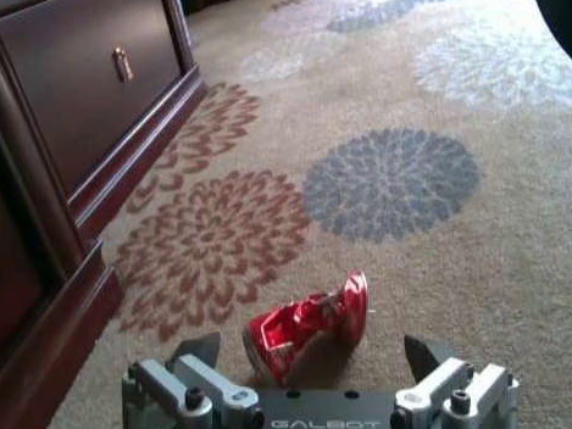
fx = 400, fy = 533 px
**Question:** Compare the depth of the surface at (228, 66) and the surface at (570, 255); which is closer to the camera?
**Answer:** surface at (570, 255)

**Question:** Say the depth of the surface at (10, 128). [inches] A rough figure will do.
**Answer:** 16

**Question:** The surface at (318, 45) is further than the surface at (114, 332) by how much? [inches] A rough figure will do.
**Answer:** 27

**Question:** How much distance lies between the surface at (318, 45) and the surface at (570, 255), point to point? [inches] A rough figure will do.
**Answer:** 35

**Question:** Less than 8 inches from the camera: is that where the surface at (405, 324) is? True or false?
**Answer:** False.

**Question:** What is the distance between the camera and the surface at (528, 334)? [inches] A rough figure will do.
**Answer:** 13

